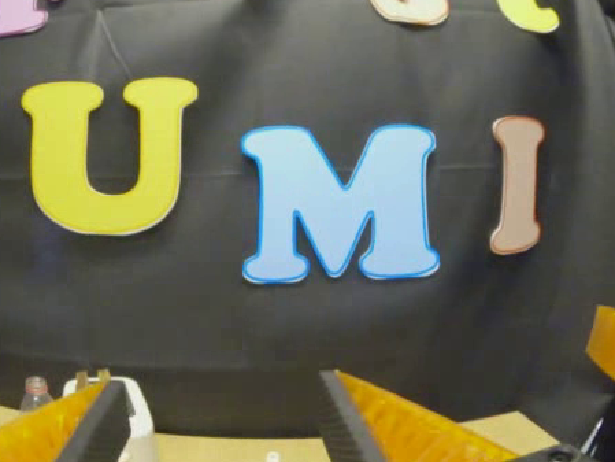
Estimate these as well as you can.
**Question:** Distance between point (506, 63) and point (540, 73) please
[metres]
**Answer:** ~0.101 m

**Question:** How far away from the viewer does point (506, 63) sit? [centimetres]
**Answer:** Somewhere near 86.3 cm.

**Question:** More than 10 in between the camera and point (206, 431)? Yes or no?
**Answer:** yes

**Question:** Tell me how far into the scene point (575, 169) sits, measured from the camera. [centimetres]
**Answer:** 88.2 cm, roughly.

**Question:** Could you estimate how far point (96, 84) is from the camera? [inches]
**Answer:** Depth: 29.8 in.

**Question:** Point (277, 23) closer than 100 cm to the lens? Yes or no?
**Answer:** yes

